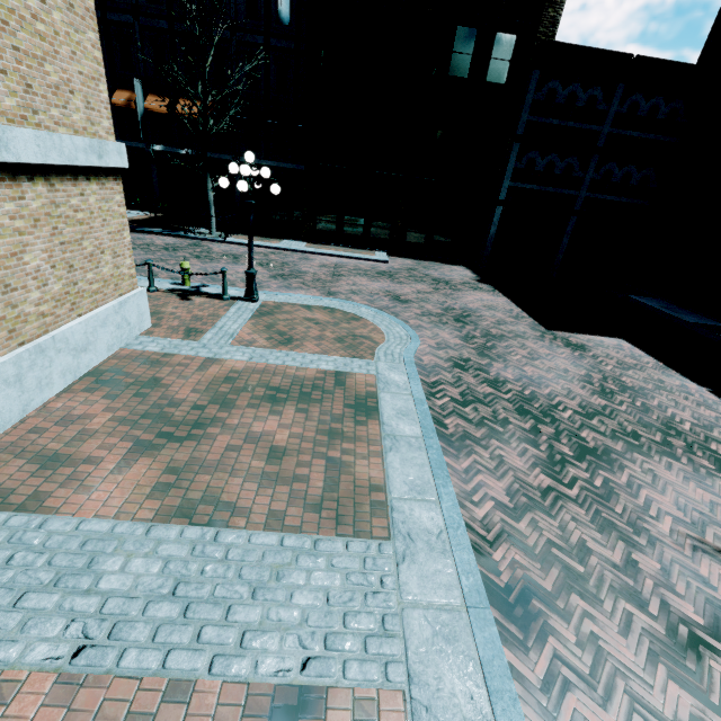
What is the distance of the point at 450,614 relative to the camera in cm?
332

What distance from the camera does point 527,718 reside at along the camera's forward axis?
2834mm

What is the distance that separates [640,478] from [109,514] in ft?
23.7

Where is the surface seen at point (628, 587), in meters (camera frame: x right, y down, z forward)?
(2.92, 2.48, 3.94)

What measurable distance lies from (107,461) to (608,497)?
6.74m

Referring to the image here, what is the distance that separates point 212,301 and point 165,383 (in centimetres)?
435

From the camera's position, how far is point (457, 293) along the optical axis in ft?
47.4

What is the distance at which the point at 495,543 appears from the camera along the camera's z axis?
13.9 ft

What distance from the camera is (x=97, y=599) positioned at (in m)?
3.07

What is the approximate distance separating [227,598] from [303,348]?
5302 mm

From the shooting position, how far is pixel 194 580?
3305mm

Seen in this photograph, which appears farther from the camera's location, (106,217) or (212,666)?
(106,217)

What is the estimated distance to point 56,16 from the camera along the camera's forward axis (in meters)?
4.93

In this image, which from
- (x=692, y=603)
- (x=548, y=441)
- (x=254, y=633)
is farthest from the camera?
(x=548, y=441)

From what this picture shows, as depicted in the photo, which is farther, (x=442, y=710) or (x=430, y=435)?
(x=430, y=435)

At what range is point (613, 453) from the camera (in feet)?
20.0

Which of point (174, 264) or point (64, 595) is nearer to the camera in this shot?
point (64, 595)

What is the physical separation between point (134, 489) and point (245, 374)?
285 cm

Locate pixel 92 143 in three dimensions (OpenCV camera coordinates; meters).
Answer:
(-4.24, -3.43, 5.71)

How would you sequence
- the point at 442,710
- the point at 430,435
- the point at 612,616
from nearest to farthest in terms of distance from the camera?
the point at 442,710 < the point at 612,616 < the point at 430,435

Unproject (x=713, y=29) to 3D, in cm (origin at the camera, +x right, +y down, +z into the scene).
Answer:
(1600, -1498, 1633)

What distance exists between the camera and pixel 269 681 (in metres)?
2.73

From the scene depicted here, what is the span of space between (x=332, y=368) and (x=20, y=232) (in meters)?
5.00
